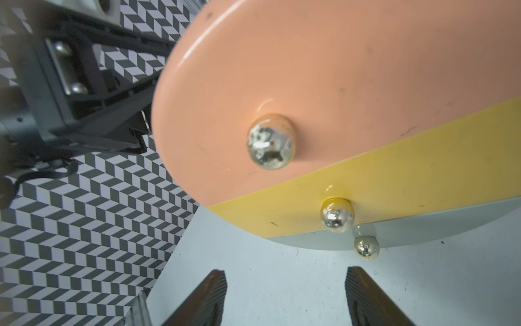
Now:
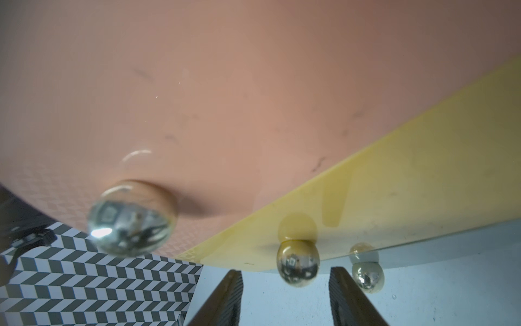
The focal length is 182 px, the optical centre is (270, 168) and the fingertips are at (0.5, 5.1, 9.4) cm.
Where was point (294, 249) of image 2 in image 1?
[336, 202]
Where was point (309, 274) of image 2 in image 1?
[345, 224]
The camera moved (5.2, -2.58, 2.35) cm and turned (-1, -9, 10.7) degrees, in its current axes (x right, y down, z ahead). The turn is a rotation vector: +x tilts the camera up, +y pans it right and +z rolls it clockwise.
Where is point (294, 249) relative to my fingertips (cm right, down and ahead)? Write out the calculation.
Same point in image 1: (336, 202)
Lens distortion: small
With the camera's turn undone = (336, 202) rotated by (1, 9, -10.7) degrees = (376, 185)
Parallax in x = 376 - 294 = 82 px
Pixels from centre = 376 - 270 = 106 px
Depth = (focal length * move right - pixels from centre * move ahead) / parallax = (182 * 5.2 - 106 * 2.35) / 82 = (946.4 - 249.1) / 82 = 697.3 / 82 = 8.5 cm
Right of the camera ≈ 1.1 cm
Down from the camera ≈ 3.5 cm
From the fingertips = (right, down, depth) - fingertips = (1.1, 3.5, 8.5) - (0.5, 5.1, 9.4) = (0.6, -1.6, -0.9) cm
Is that point where the fingertips would close? no
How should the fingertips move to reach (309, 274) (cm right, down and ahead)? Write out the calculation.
Same point in image 1: (345, 224)
Lens distortion: small
With the camera's turn undone = (345, 224) rotated by (1, 9, -10.7) degrees = (390, 206)
Parallax in x = 390 - 309 = 81 px
Pixels from centre = 390 - 270 = 120 px
Depth = (focal length * move right - pixels from centre * move ahead) / parallax = (182 * 5.2 - 120 * 2.35) / 81 = (946.4 - 282) / 81 = 664.4 / 81 = 8.2 cm
Right of the camera ≈ 1.7 cm
Down from the camera ≈ 4.4 cm
From the fingertips = (right, down, depth) - fingertips = (1.7, 4.4, 8.2) - (0.5, 5.1, 9.4) = (1.2, -0.7, -1.2) cm
Is that point where the fingertips would close? maybe
